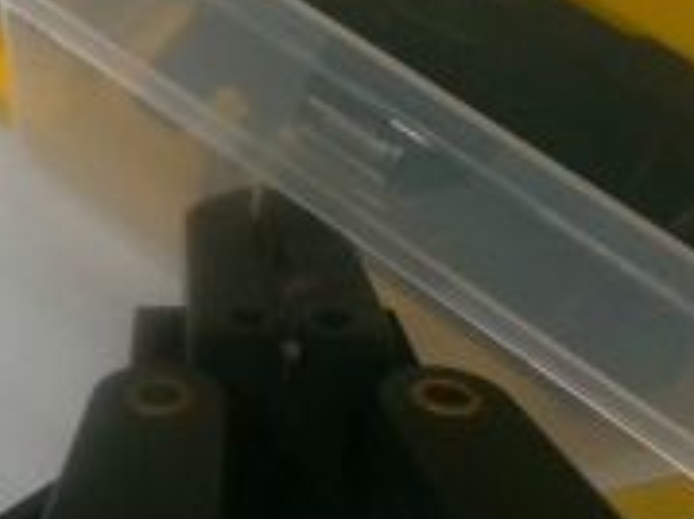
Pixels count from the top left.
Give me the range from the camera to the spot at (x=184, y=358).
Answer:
0.089 meters.
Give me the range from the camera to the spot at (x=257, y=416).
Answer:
0.083 meters.
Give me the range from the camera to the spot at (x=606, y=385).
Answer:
0.098 meters.
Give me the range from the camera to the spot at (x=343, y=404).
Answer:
0.083 meters.
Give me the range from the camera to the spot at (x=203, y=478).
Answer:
0.065 meters.
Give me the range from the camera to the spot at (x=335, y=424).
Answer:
0.084 meters.
